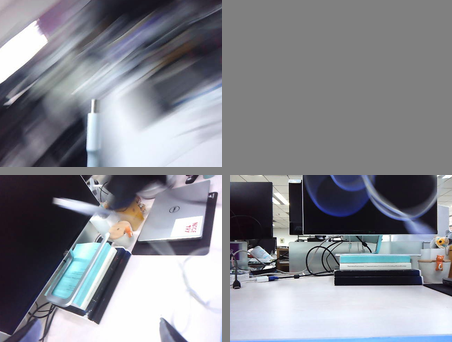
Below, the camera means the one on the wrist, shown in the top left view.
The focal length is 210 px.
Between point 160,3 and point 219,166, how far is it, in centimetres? ~92.1 cm
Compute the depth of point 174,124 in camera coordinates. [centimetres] ~67.0 cm
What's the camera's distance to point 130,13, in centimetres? ~135.2 cm
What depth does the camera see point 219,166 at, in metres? ~0.459 m
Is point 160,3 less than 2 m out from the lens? yes
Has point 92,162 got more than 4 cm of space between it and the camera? yes
